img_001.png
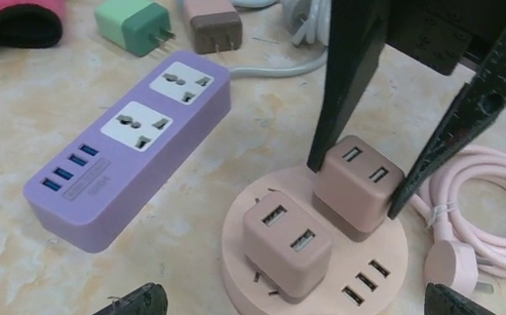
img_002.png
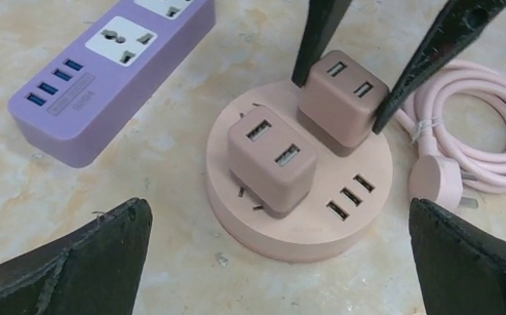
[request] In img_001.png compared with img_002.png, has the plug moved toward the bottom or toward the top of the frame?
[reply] toward the bottom
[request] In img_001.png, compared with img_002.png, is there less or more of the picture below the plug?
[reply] less
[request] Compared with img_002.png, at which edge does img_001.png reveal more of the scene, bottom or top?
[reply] top
